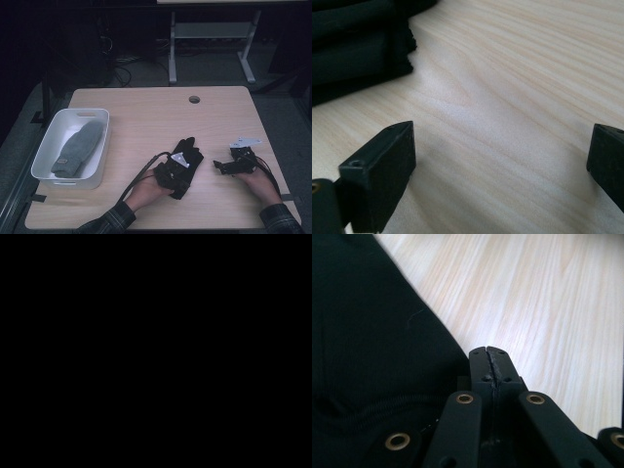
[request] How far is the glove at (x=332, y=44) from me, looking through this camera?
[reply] From the viewpoint of this photo, the glove at (x=332, y=44) is 12.4 centimetres away.
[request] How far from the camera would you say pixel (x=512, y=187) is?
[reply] The camera's distance to pixel (x=512, y=187) comes out to 9.7 centimetres.
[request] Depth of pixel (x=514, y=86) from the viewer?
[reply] Relative to the camera, pixel (x=514, y=86) sits at a depth of 12.3 centimetres.
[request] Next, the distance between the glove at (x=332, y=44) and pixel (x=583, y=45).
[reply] distance from the glove at (x=332, y=44) to pixel (x=583, y=45) is roughly 15.3 centimetres
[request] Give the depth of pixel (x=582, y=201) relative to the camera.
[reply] The depth of pixel (x=582, y=201) is 9.3 centimetres.
